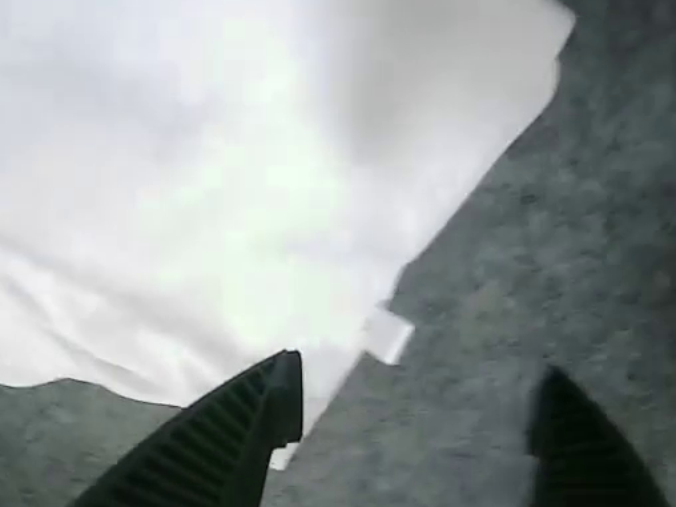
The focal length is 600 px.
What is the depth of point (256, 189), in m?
0.191
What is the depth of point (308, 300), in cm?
20.8
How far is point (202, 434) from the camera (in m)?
0.102
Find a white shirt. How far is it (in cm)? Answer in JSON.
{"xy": [212, 155], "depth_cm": 18.6}
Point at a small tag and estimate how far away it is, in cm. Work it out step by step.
Pixel: (386, 336)
Edges: (368, 328), (405, 346)
Size in the image = √((405 - 368)² + (346 - 328)²) = 41 px
Physical size ≈ 1.5 cm
Distance = focal length × physical size / size in the image = 600 × 1.5 / 41 = 22.0 cm
